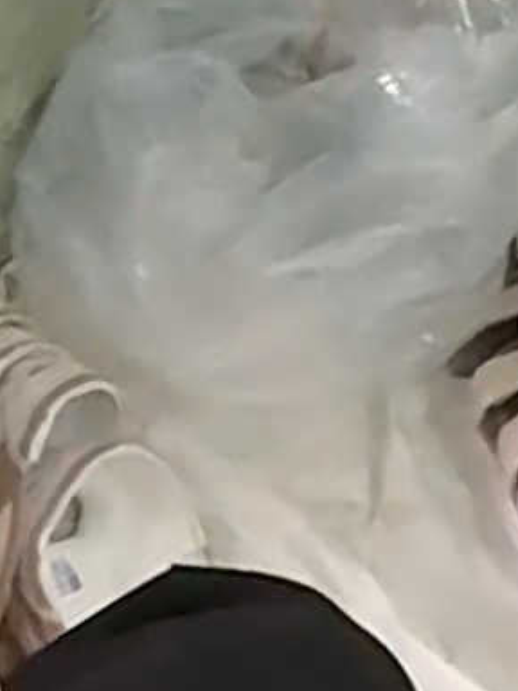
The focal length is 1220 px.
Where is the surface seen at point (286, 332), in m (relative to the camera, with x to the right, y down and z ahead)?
(0.016, -0.009, 0.740)

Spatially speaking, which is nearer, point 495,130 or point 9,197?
point 495,130

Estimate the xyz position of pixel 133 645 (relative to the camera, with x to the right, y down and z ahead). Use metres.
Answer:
(-0.039, 0.092, 0.387)

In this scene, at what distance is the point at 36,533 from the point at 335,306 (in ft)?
0.722

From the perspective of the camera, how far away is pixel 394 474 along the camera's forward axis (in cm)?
86.6

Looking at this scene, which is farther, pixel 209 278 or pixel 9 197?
pixel 9 197

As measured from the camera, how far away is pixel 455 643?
80.0cm

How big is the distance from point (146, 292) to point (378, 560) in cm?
23.7

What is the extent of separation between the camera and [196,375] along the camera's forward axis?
759 millimetres

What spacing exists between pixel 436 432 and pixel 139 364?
0.233m

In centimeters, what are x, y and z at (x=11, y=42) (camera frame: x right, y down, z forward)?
(-13.4, -16.4, 63.9)

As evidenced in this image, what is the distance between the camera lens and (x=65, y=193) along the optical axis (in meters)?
0.836

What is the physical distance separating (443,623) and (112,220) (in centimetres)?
33.2

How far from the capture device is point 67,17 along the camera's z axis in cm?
66.7

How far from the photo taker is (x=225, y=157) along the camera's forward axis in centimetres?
81.8

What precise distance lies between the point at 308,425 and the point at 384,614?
11.9 centimetres

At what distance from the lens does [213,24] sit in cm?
88.2

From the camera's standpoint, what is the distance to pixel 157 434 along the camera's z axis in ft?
2.591

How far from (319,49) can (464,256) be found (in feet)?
0.782

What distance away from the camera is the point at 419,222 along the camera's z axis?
0.739 m
